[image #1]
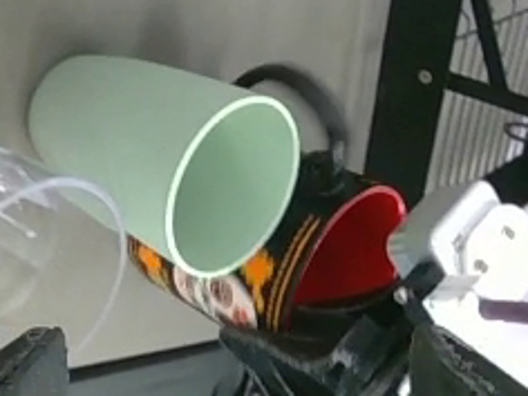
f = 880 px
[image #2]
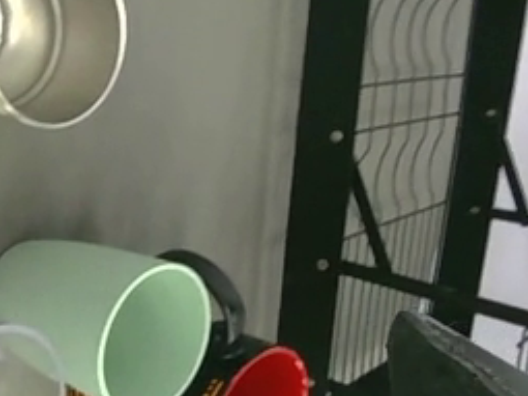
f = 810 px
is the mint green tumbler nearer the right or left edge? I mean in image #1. left
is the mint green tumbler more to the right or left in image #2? left
